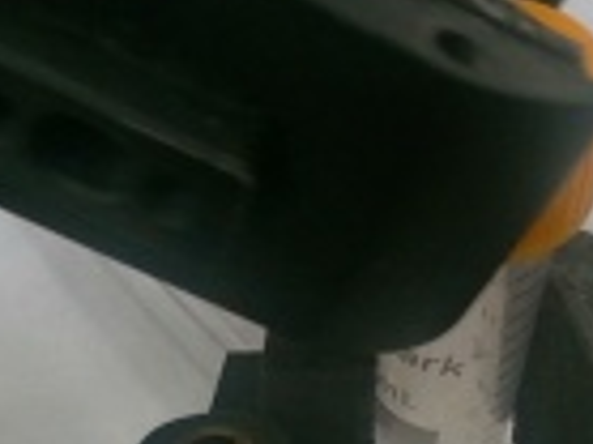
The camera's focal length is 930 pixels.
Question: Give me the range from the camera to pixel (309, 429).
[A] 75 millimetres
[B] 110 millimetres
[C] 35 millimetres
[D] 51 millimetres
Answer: A

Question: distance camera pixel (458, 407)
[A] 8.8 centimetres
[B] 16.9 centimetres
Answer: A

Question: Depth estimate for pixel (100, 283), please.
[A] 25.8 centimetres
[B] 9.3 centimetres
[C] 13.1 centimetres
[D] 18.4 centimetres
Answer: A

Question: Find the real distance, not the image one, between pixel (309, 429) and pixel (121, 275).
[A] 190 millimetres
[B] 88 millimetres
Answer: A

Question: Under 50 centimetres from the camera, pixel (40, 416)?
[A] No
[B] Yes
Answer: B

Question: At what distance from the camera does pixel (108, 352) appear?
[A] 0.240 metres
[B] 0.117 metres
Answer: A

